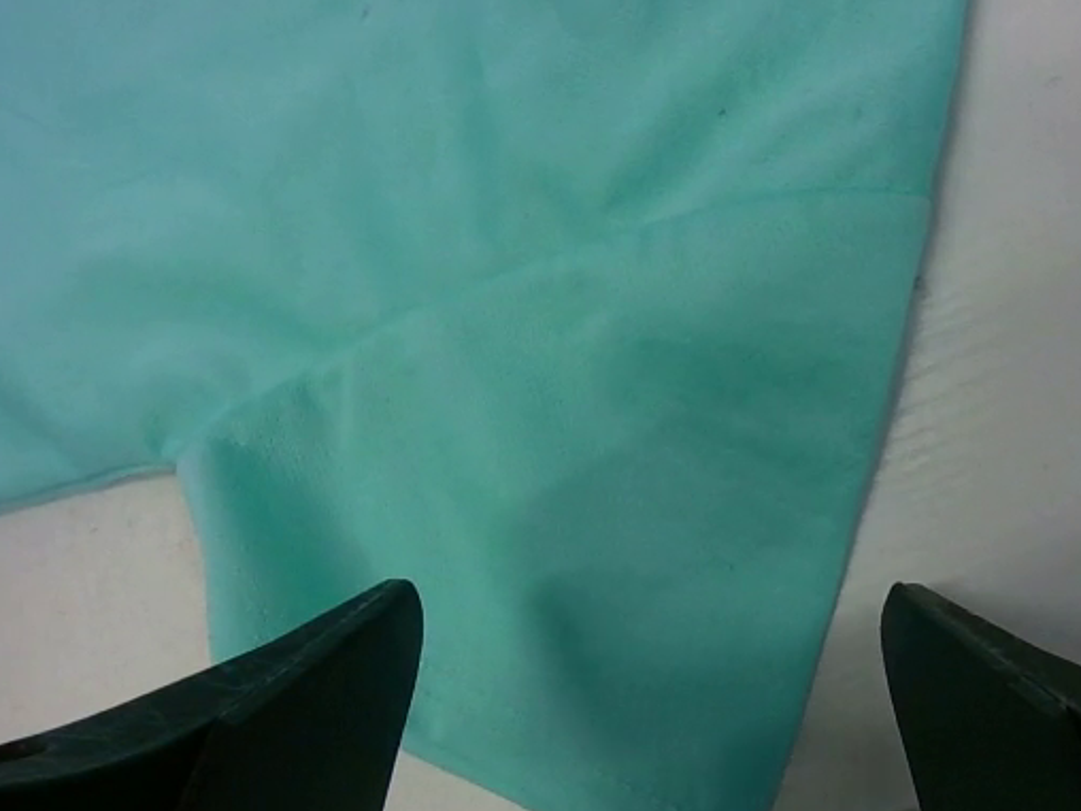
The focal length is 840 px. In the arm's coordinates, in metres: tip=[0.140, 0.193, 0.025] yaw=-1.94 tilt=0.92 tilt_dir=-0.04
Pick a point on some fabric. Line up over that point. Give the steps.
Fabric: pixel (494, 292)
Where the gripper would land: (683, 582)
Gap right in the picture ≈ -0.046 m
Gap up in the picture ≈ 0.064 m
Picture right, in the arm's axes = (cos(yaw), sin(yaw)) = (cos(-1.94), sin(-1.94)) = (-0.361, -0.933)
Picture up, in the arm's axes = (-sin(yaw), cos(yaw)) = (0.933, -0.361)
Move = gap right × picture right + gap up × picture up = -0.046 × (-0.361, -0.933) + 0.064 × (0.933, -0.361) = (0.076, 0.020) m
New position = tip + move = (0.140, 0.193) + (0.076, 0.020) = (0.216, 0.213) m
Length of the move = √(0.076² + 0.020²) = 0.079 m
Lined up already (within 0.02 m)? 0.079 ≥ 0.02, so no
